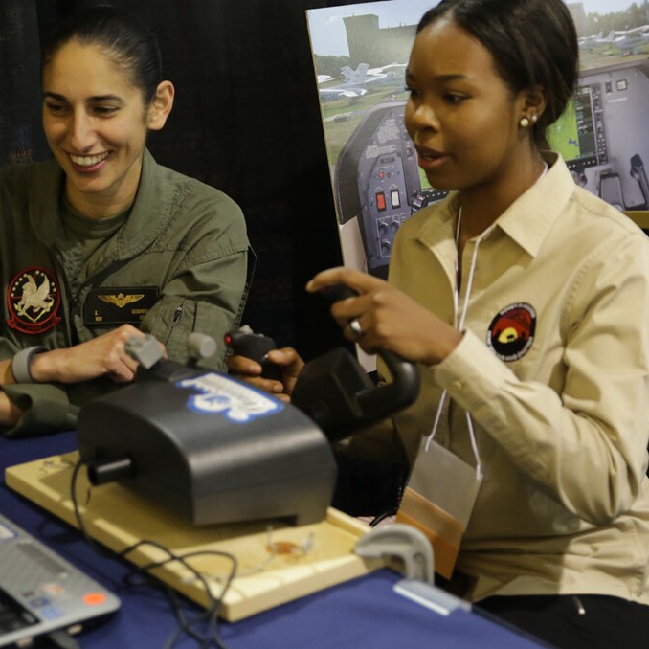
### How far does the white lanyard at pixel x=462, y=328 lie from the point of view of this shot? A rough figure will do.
Approximately 184 cm

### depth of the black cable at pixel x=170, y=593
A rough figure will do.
Approximately 150 cm

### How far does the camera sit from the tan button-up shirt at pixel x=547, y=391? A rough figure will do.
Approximately 166 cm

